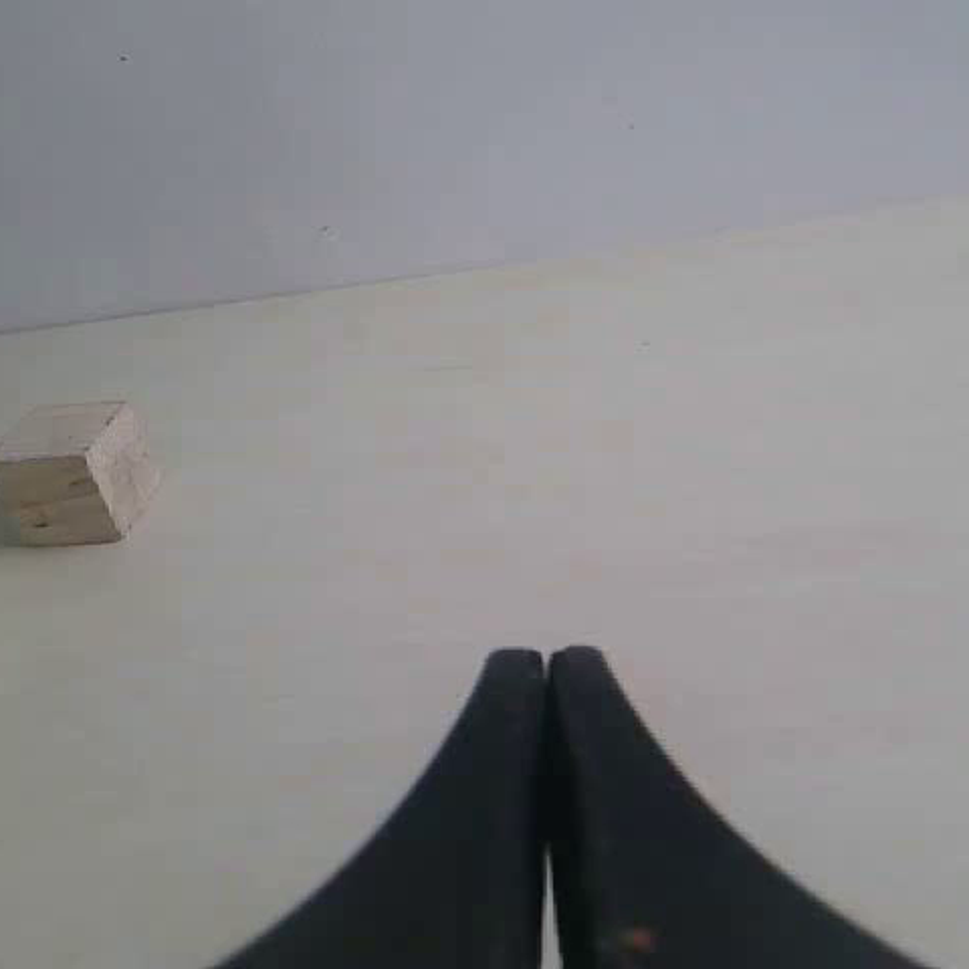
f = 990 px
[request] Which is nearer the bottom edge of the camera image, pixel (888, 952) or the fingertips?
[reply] Pixel (888, 952) is closer to the bottom edge than the fingertips.
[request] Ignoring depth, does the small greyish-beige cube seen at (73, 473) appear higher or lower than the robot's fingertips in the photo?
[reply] In the photo, the small greyish-beige cube seen at (73, 473) appears higher than the robot's fingertips.
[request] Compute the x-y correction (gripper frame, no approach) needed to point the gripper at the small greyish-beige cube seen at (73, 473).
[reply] Go 20.2 centimeters left and 9.3 centimeters down.
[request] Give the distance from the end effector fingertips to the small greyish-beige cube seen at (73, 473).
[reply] My estimate: 38.6 centimeters.
